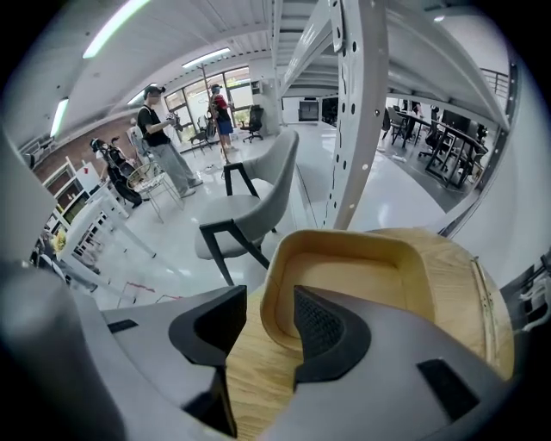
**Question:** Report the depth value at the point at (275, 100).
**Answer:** 3151 millimeters.

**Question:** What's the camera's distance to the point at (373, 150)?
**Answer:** 105 millimeters.

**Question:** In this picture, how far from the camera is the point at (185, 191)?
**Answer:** 1820 millimeters.

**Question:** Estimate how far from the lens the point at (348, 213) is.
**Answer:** 167 millimeters.

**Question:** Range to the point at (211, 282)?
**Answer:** 926 millimeters.

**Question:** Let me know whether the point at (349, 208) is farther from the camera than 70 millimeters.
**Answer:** Yes.

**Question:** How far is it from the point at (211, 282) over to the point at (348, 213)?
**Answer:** 1106 millimeters.

